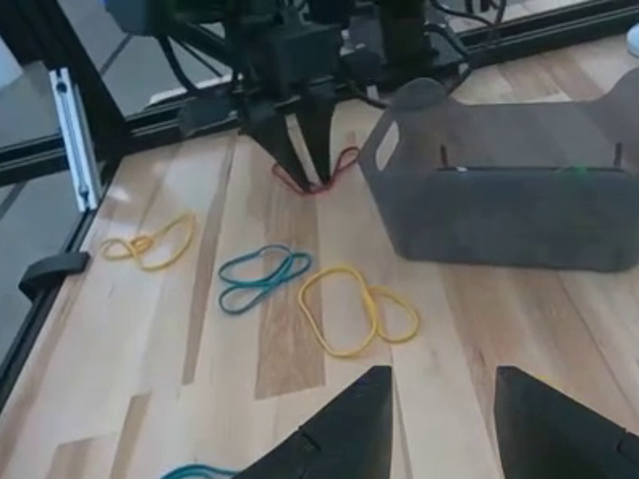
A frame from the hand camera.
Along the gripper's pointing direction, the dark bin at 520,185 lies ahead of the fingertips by 21.3 cm.
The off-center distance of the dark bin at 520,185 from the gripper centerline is 6.0 cm to the right.
